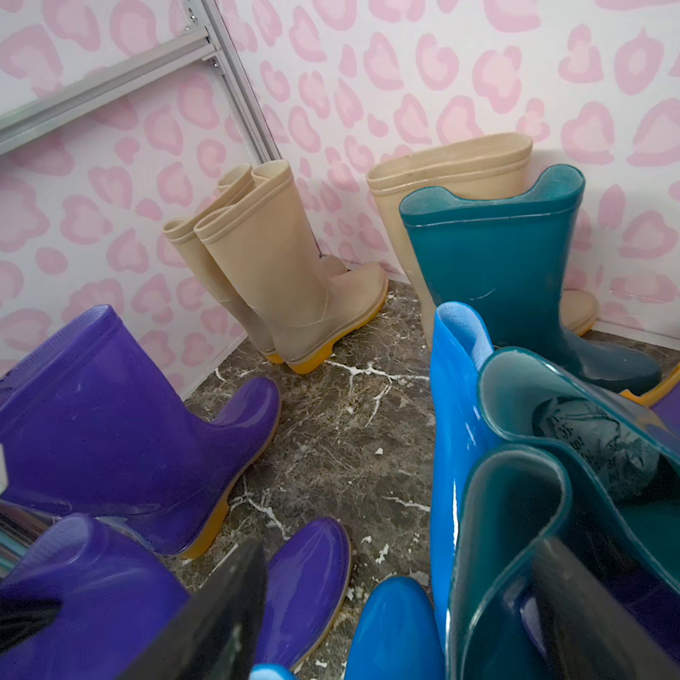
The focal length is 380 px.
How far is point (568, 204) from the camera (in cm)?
30.4
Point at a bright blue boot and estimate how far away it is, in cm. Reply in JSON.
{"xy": [394, 645], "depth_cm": 32.5}
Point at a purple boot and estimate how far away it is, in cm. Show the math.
Pixel: (111, 451)
Edge pixels: (2, 378), (233, 484)
Apparent size = sqrt((233 - 2)^2 + (484 - 378)^2) = 254 px
Real size ≈ 25.6 cm
Depth = focal length * real size / apparent size = 380 * 25.6 / 254 = 38.3 cm
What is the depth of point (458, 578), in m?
0.14
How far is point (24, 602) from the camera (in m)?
0.21
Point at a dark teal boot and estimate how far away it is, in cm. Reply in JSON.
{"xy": [492, 249], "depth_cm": 34.4}
